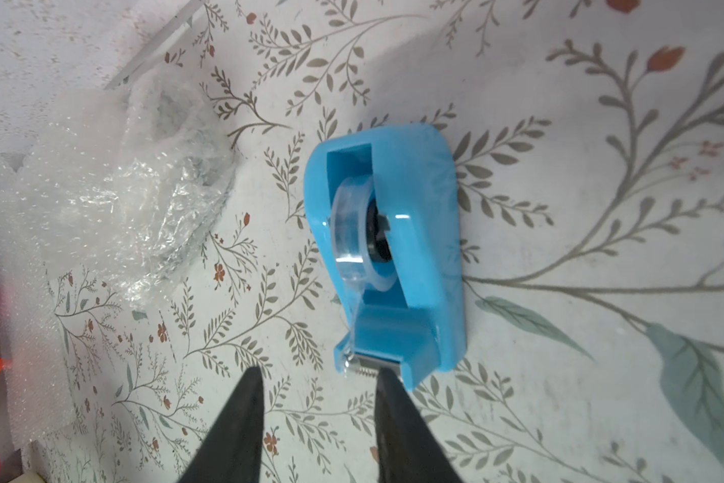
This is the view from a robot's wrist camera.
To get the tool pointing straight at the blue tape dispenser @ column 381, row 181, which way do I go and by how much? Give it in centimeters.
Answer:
I'd say 2.2 centimetres to the right and 3.6 centimetres up.
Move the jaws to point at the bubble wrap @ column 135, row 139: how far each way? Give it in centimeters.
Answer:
Go 10.9 centimetres to the left and 2.6 centimetres up.
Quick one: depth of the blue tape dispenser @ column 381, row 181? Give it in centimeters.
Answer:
Around 12.5 centimetres.
